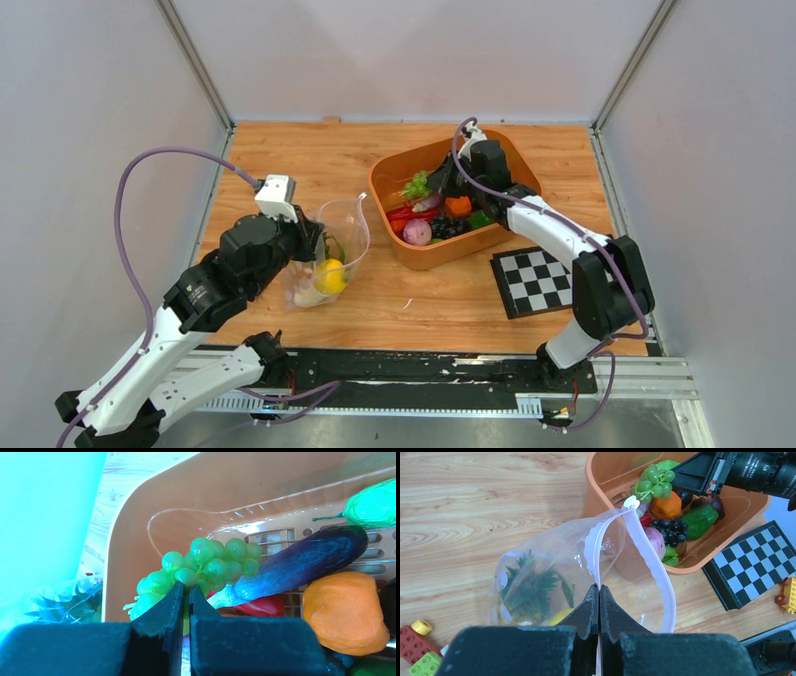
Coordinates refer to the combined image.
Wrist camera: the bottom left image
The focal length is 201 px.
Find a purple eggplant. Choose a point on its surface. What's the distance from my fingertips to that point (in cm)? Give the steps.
Where the fingertips would meet: pixel (188, 587), depth ≈ 14.9 cm
Purple eggplant: pixel (299, 564), depth ≈ 19.6 cm
Forward = object depth − fingertip depth = 19.6 − 14.9 = 4.7 cm
Right of the fingertips ≈ 10.8 cm
Down from the fingertips ≈ -1.7 cm
Total distance = √(forward² + right² + down²) = √(4.7² + 10.8² + (-1.7)²) = 11.9 cm
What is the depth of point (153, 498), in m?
0.219
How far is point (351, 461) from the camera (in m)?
0.168
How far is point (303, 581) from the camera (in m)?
0.199
